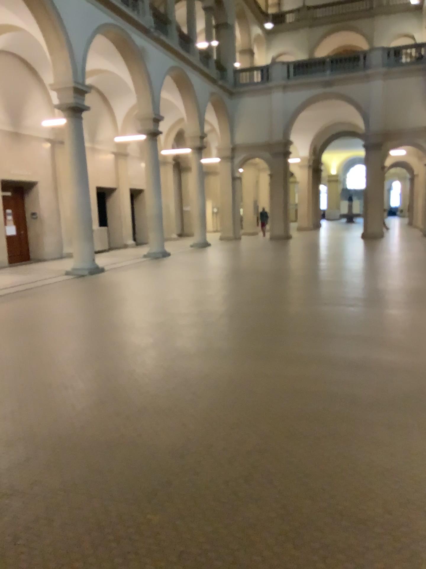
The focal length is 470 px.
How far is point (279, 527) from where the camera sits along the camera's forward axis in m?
2.28

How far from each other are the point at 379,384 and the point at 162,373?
1.94m

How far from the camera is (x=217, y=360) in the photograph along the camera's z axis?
4734 mm

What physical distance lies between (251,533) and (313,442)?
3.17 feet

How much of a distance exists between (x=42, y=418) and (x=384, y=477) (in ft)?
8.02

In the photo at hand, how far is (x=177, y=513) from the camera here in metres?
2.41

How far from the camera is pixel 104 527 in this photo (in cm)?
232

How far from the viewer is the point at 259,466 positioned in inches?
110

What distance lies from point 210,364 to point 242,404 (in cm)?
96

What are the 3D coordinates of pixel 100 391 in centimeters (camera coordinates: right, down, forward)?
(-97, 97, 404)

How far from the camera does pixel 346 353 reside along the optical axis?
482cm

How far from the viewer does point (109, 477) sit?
2.74 meters

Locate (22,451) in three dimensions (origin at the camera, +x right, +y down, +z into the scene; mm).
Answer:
(-1251, 1137, 3084)

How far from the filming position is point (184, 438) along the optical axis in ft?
10.4

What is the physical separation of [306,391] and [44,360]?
2674 millimetres

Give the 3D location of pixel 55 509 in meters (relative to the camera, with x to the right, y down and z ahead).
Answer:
(-0.82, 1.21, 2.46)

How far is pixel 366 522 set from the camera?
2291mm
